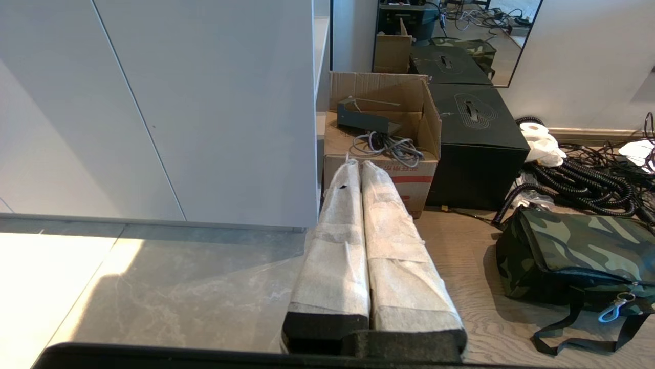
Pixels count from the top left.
<question>So which is further, the white cabinet at (x=204, y=102) or the open cardboard box at (x=418, y=173)?
A) the open cardboard box
B) the white cabinet</question>
<answer>A)</answer>
<question>how wide would u say the black box at (x=473, y=144) is
A) 0.136 meters
B) 0.238 meters</question>
<answer>B)</answer>
<question>Checking: how far is the black box at (x=473, y=144) from my camera right now?
A) 0.517 meters
B) 0.902 meters</question>
<answer>B)</answer>
<question>what's the real distance the open cardboard box at (x=418, y=173) to the white cabinet at (x=204, y=102)
A) 0.572 meters
B) 0.858 meters</question>
<answer>A)</answer>
